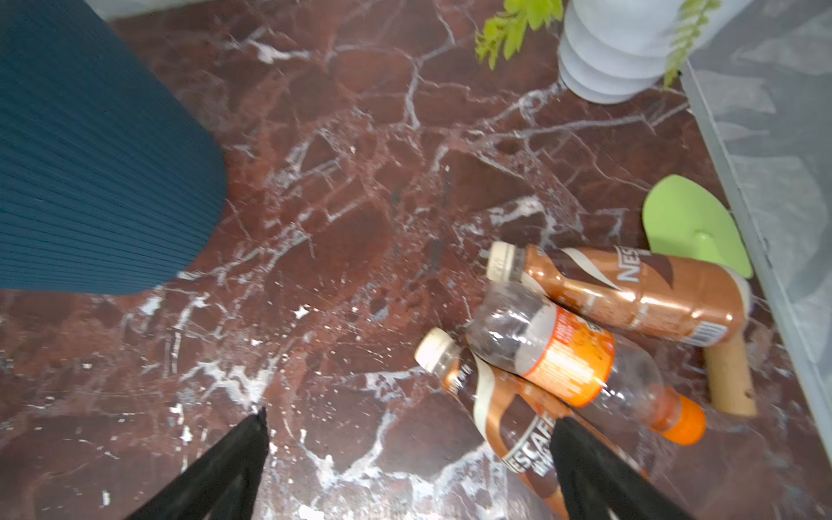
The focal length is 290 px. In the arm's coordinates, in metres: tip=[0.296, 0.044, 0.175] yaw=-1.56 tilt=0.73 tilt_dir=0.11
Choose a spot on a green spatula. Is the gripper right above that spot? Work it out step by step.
Green spatula: pixel (689, 222)
Spot straight below the gripper: (426, 377)
Error right in the picture ≈ 0.233 m
Error up in the picture ≈ 0.124 m
Picture right, in the arm's axes = (cos(yaw), sin(yaw)) = (cos(-1.56), sin(-1.56)) = (0.011, -1.000)
Picture up, in the arm's axes = (-sin(yaw), cos(yaw)) = (1.000, 0.011)
Move = error right × picture right + error up × picture up = 0.233 × (0.011, -1.000) + 0.124 × (1.000, 0.011) = (0.127, -0.232) m
New position = tip + move = (0.296, 0.044) + (0.127, -0.232) = (0.423, -0.188) m
Length of the move = √(0.127² + (-0.232)²) = 0.264 m
Lined up (within 0.02 m)? 0.264 ≥ 0.02, so no
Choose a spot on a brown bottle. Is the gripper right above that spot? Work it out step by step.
Brown bottle: pixel (677, 298)
Spot straight below the gripper: (426, 377)
Error right in the picture ≈ 0.172 m
Error up in the picture ≈ 0.054 m
Picture right, in the arm's axes = (cos(yaw), sin(yaw)) = (cos(-1.56), sin(-1.56)) = (0.011, -1.000)
Picture up, in the arm's axes = (-sin(yaw), cos(yaw)) = (1.000, 0.011)
Move = error right × picture right + error up × picture up = 0.172 × (0.011, -1.000) + 0.054 × (1.000, 0.011) = (0.056, -0.171) m
New position = tip + move = (0.296, 0.044) + (0.056, -0.171) = (0.352, -0.127) m
Length of the move = √(0.056² + (-0.171)²) = 0.180 m
Lined up (within 0.02 m)? 0.180 ≥ 0.02, so no
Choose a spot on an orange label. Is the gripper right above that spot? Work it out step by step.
Orange label: pixel (570, 371)
Spot straight below the gripper: (426, 377)
Error right in the picture ≈ 0.098 m
Error up in the picture ≈ 0.010 m
Picture right, in the arm's axes = (cos(yaw), sin(yaw)) = (cos(-1.56), sin(-1.56)) = (0.011, -1.000)
Picture up, in the arm's axes = (-sin(yaw), cos(yaw)) = (1.000, 0.011)
Move = error right × picture right + error up × picture up = 0.098 × (0.011, -1.000) + 0.010 × (1.000, 0.011) = (0.011, -0.098) m
New position = tip + move = (0.296, 0.044) + (0.011, -0.098) = (0.307, -0.054) m
Length of the move = √(0.011² + (-0.098)²) = 0.099 m
Lined up (within 0.02 m)? 0.099 ≥ 0.02, so no
